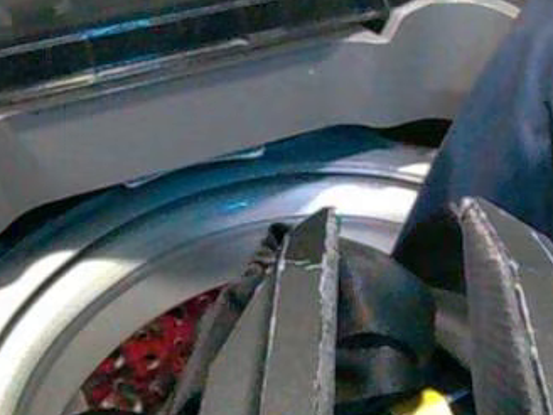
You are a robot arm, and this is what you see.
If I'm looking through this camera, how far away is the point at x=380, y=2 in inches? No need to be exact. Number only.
18
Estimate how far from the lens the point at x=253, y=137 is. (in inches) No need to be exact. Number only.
19
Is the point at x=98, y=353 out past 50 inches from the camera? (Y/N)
N
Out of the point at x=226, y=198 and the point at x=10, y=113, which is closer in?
point at x=10, y=113
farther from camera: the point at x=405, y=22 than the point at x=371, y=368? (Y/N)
Y
